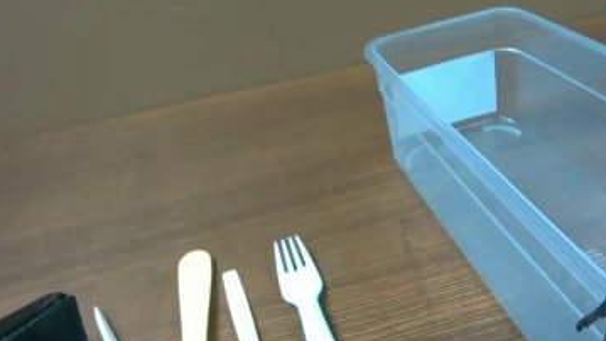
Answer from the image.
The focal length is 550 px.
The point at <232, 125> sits 56.2 centimetres from the camera.
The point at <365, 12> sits 59.1 centimetres from the camera.
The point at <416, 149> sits 37.3 centimetres from the camera.
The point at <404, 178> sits 42.8 centimetres from the camera.
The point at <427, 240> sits 36.5 centimetres from the camera.
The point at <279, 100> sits 59.0 centimetres from the camera.
